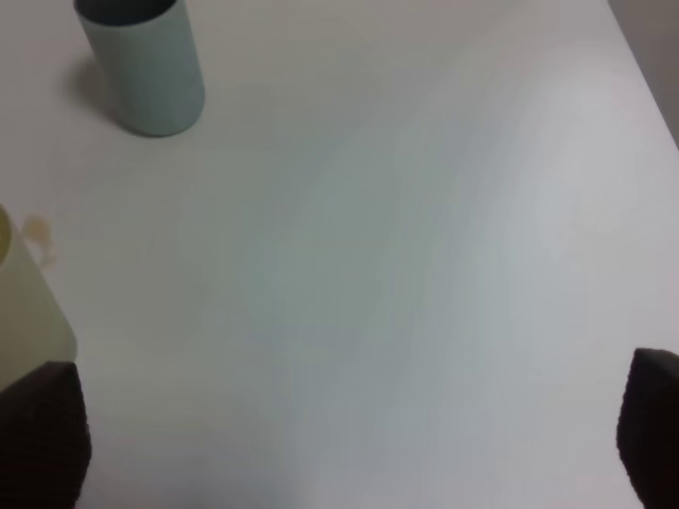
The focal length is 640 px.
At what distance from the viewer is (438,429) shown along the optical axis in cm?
33.4

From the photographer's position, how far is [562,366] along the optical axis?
356 mm

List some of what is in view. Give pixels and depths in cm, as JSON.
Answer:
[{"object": "teal cup", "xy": [144, 63], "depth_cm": 40.5}, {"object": "yellow-green cup", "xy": [27, 308], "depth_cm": 29.9}]

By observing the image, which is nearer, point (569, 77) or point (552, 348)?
point (552, 348)

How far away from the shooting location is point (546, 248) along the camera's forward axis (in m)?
0.41

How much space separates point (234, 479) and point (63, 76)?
0.36 m

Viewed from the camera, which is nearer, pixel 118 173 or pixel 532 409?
pixel 532 409

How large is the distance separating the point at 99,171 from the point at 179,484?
23.4 centimetres

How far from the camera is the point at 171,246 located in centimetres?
41.0

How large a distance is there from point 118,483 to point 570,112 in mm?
394

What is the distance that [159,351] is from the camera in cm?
36.5

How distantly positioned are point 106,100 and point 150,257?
0.16 metres

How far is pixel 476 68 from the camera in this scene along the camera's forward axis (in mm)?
515

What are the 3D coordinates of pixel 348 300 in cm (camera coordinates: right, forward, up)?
(0.7, 38.4, -2.5)

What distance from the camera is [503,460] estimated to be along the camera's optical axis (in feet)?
1.06

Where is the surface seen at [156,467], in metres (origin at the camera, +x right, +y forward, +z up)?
(-0.091, 0.325, -0.105)

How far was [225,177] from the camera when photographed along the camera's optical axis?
44.7 centimetres
